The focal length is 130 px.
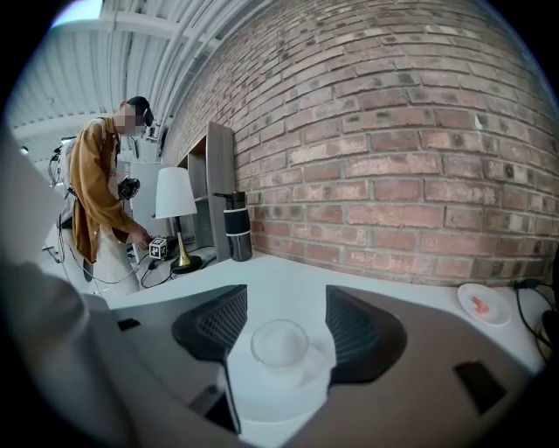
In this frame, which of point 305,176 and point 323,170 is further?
point 305,176

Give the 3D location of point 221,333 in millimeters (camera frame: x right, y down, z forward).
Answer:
(-35, 64, 59)

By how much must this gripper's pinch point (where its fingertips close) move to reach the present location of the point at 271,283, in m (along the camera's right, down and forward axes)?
(-0.021, 0.108, 0.227)

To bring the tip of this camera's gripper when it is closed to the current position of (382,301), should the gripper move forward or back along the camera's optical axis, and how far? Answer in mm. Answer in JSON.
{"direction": "back", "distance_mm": 47}

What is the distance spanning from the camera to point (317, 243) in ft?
1.281

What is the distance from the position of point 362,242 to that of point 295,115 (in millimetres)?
431

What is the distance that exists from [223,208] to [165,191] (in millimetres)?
238

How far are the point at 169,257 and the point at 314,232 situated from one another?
2.268 feet

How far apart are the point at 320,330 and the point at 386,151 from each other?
0.394 meters

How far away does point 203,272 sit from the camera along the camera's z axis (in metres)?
0.387

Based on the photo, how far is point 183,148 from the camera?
1.111 metres

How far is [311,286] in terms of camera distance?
12.16 inches

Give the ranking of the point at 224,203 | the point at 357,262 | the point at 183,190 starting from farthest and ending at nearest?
the point at 224,203 > the point at 183,190 > the point at 357,262

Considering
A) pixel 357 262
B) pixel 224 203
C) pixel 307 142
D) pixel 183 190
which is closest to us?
pixel 357 262

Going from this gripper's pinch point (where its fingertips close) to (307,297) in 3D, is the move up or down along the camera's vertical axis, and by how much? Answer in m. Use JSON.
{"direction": "down", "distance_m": 0.114}

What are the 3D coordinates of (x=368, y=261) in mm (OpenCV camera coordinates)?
(228, 101, 305)

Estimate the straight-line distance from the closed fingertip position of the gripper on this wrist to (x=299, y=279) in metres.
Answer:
0.263

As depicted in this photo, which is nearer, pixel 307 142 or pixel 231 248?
pixel 307 142

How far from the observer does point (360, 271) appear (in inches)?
12.64

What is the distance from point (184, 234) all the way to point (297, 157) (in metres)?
1.200

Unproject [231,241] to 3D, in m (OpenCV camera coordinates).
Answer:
(-0.184, 0.070, 0.459)

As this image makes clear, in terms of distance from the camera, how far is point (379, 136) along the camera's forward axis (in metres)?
0.239

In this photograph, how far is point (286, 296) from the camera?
10.99 inches

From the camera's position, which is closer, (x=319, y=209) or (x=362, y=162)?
(x=362, y=162)

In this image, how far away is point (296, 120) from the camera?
1.176ft

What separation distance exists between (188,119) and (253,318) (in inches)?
69.19

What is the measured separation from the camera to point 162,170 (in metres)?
0.354
